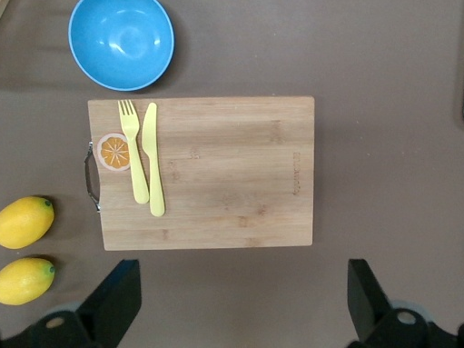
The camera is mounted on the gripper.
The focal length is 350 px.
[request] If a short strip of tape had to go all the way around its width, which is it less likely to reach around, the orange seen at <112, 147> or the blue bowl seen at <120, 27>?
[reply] the blue bowl
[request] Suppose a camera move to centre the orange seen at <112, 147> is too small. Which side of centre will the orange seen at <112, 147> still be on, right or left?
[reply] left
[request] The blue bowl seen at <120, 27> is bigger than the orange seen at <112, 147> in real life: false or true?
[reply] true
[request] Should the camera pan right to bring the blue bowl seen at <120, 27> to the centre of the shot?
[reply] no
